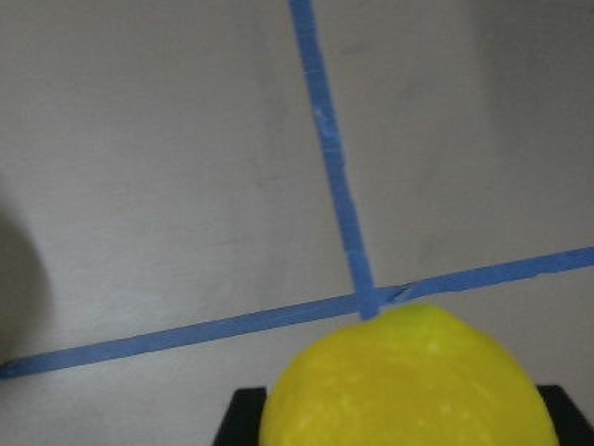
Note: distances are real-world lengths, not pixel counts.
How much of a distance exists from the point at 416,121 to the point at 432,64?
0.089 feet

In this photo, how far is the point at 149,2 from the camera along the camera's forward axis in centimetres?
29.2

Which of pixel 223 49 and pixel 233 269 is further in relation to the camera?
pixel 233 269

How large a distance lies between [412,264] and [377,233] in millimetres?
24

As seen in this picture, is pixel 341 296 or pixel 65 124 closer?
pixel 65 124

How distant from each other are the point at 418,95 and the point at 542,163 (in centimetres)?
6.7

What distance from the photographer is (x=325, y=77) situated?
0.30 m

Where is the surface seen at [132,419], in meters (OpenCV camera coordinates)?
(-0.083, 0.099, 0.354)

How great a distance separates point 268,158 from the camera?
0.31 meters

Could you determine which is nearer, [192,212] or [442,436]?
[442,436]

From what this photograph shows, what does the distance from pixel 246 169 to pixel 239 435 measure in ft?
0.62

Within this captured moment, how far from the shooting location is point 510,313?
32.9 centimetres

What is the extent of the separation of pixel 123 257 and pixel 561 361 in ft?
0.73

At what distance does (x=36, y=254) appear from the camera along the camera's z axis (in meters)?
0.33

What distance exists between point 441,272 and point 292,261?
2.84 inches

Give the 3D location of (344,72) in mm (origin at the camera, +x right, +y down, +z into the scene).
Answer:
(21, -67, 298)

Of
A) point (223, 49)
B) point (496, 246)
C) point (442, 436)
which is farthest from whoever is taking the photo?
point (496, 246)

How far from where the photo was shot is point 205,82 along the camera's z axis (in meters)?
0.30

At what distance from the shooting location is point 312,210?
0.32 meters

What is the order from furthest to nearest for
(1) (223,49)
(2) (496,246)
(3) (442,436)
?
(2) (496,246)
(1) (223,49)
(3) (442,436)

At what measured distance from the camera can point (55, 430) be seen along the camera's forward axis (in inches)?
14.10

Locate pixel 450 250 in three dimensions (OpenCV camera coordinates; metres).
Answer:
(0.074, 0.013, 0.321)

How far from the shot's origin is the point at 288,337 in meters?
0.34
